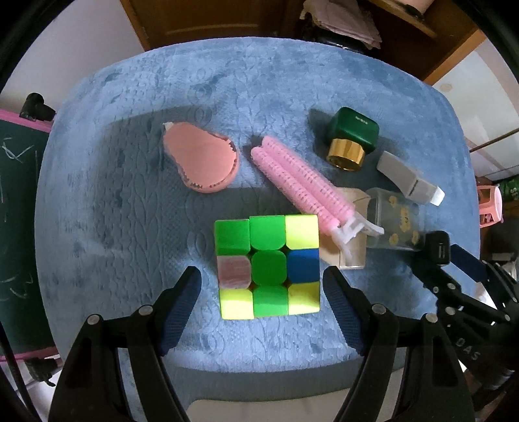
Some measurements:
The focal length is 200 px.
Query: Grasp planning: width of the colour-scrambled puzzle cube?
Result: 5.2 centimetres
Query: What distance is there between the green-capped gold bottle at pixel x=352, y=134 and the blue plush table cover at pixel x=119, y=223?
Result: 20.4 centimetres
